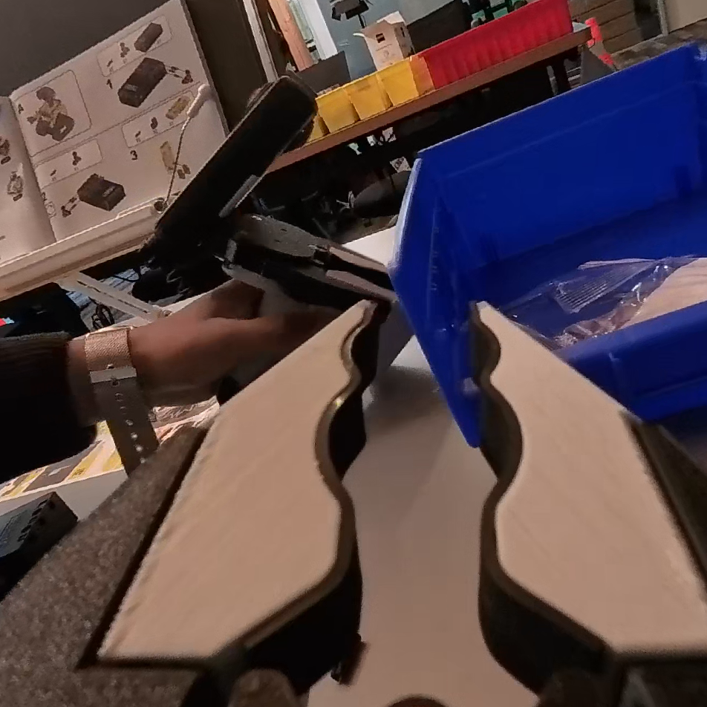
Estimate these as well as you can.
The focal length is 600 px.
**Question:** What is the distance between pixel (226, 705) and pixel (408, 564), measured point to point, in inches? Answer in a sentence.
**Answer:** The distance separating pixel (226, 705) and pixel (408, 564) is roughly 7.0 inches.

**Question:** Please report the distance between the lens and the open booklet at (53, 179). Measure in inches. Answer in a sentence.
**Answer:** The open booklet at (53, 179) lies at roughly 21.0 inches from the camera.

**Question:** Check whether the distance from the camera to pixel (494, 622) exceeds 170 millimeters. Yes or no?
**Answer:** No.

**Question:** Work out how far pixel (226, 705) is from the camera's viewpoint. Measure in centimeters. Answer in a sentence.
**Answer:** In this image, the depth of pixel (226, 705) is roughly 6.5 centimeters.

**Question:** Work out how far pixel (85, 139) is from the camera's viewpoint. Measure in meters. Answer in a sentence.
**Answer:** The depth of pixel (85, 139) is 0.515 meters.

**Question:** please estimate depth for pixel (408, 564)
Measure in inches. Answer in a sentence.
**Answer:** From the lens, pixel (408, 564) is about 9.2 inches away.

